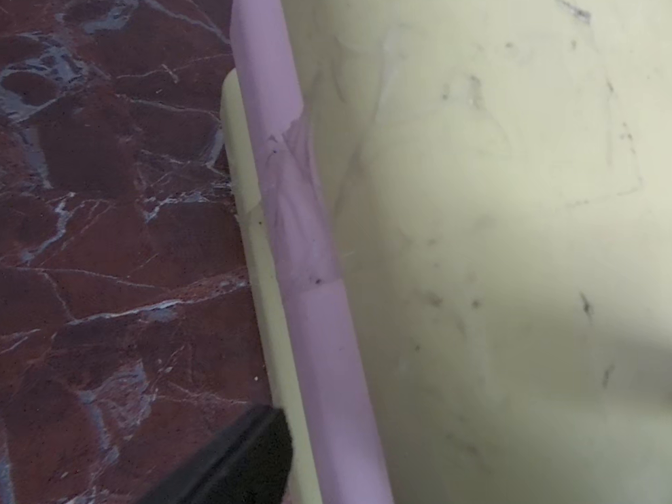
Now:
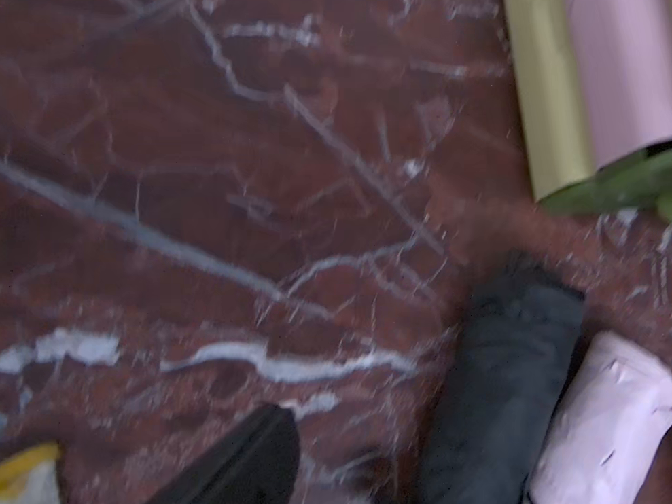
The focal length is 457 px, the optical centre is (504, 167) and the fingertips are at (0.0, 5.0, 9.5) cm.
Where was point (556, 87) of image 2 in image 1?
[288, 357]
